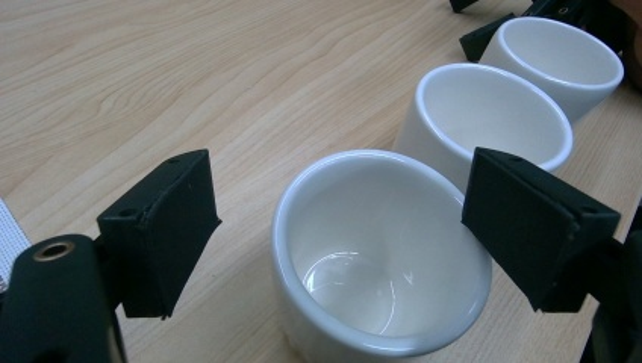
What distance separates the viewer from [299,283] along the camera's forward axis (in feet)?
0.28

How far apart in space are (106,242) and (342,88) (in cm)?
20.1

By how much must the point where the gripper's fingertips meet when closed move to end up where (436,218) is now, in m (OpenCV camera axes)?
(0.037, 0.018, 0.011)

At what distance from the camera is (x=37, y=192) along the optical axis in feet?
0.55

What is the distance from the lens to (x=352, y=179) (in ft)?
0.38

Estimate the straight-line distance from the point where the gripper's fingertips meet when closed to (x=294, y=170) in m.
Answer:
0.09

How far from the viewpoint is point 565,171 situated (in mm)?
215

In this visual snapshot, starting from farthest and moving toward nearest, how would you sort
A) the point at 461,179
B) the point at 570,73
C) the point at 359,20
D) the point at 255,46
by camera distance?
the point at 359,20 > the point at 255,46 > the point at 570,73 > the point at 461,179

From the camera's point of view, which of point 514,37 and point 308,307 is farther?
point 514,37

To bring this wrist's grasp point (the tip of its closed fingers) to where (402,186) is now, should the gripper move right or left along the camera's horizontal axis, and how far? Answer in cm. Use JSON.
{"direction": "right", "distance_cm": 2.5}

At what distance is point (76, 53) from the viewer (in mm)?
235

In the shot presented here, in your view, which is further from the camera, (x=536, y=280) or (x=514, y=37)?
(x=514, y=37)

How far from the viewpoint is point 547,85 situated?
0.15m

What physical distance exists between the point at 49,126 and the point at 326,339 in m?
0.21

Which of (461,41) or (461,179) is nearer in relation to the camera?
(461,179)

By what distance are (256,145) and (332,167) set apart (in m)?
0.10

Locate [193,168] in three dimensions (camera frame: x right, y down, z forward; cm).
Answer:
(-3.4, -0.4, 8.7)

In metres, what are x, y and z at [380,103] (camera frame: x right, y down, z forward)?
(0.043, -0.056, 0.235)

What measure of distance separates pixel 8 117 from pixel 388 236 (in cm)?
23.1

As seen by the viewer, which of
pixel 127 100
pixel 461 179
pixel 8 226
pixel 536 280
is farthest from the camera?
pixel 127 100

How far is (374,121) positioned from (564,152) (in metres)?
0.12

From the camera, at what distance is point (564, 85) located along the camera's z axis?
0.15 m

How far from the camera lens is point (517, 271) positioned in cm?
8.0

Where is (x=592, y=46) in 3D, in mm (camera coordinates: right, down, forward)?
(147, -73, 176)

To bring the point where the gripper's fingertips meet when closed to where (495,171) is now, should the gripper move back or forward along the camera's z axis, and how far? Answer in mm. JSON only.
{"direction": "back", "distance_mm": 22}

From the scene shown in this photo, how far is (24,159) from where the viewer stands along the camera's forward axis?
0.588ft

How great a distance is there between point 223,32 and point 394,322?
0.25m
